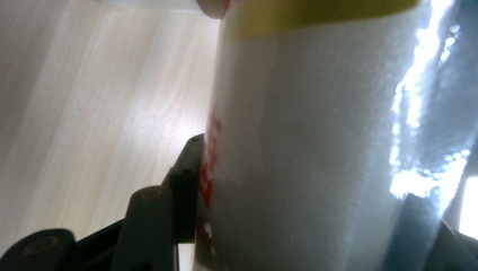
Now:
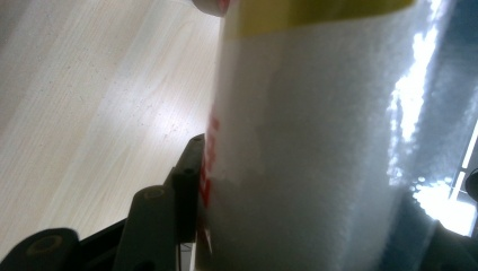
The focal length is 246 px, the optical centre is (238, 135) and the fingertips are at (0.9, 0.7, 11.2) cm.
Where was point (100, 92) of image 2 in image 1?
[123, 111]
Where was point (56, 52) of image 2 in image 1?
[81, 79]
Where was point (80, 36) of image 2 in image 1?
[100, 61]
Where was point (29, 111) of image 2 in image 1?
[64, 138]
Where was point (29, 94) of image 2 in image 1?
[62, 122]
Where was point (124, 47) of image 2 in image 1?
[140, 66]
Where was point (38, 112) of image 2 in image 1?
[72, 138]
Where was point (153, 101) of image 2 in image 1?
[172, 114]
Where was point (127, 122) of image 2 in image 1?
[151, 138]
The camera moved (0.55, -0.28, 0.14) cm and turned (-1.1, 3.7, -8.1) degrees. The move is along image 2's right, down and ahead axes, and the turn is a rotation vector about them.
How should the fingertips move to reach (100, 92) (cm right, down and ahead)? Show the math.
Same point in image 1: (123, 111)
Lens distortion: small
With the camera's turn undone = (123, 111) rotated by (1.1, -3.7, 8.1) degrees = (108, 88)
Parallax in x = 108 - 100 = 8 px, too small to triangulate
Depth by eye ≈ 19.1 cm
Right of the camera = (x - centre x) * depth / focal length = (100 - 238) * 19.1 / 246 = -10.7 cm
Down from the camera = (y - centre y) * depth / focal length = (92 - 135) * 19.1 / 246 = -3.3 cm
Offset = (right, down, depth) - fingertips = (-10.7, -3.3, 19.1) - (0.9, 0.7, 11.2) = (-11.6, -4.0, 7.9) cm
Would the fingertips close on that exact spot? no
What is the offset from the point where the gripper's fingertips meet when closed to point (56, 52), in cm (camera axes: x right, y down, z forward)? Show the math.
Same point in image 1: (81, 79)
Lens distortion: small
With the camera's turn undone = (81, 79) rotated by (1.1, -3.7, 8.1) degrees = (67, 48)
Parallax in x = 67 - 56 = 11 px
Pixels from centre = 67 - 238 = -171 px
Depth = (focal length * move right - pixels from centre * move ahead) / parallax = (246 * 0.55 - (-171) * 0.14) / 11 = (135.3 - (-23.94)) / 11 = 159.24 / 11 = 14.5 cm
Right of the camera = (x - centre x) * depth / focal length = (56 - 238) * 14.5 / 246 = -10.7 cm
Down from the camera = (y - centre y) * depth / focal length = (52 - 135) * 14.5 / 246 = -4.9 cm
Offset = (right, down, depth) - fingertips = (-10.7, -4.9, 14.5) - (0.9, 0.7, 11.2) = (-11.6, -5.6, 3.3) cm
Would the fingertips close on that exact spot? no
